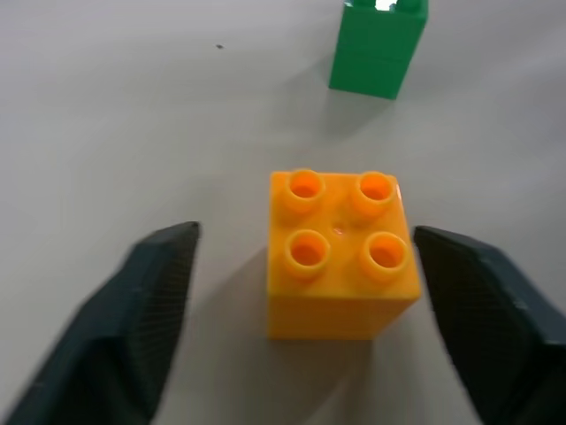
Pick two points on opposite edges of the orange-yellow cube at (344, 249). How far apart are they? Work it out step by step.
Physical span: about 4.6 cm
Edges: (344, 174), (344, 338)
Span in the image = 338 - 174 = 164 px
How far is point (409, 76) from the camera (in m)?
0.168
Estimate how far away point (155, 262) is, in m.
0.072
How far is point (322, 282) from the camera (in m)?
0.078
